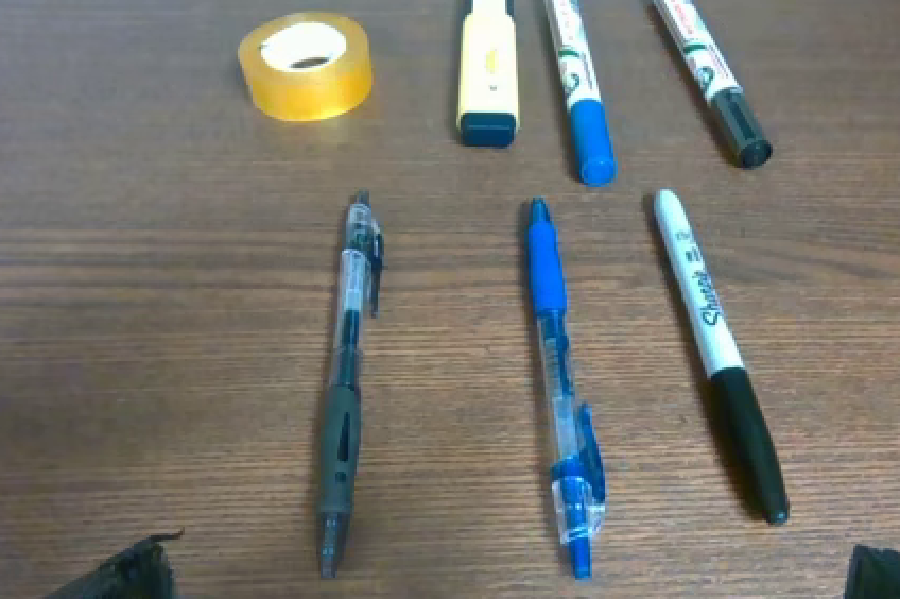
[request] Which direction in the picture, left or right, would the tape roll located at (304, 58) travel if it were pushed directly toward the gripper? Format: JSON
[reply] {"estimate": "right"}
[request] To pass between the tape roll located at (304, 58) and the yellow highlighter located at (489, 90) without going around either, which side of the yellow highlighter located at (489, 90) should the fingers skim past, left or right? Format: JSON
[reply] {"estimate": "left"}
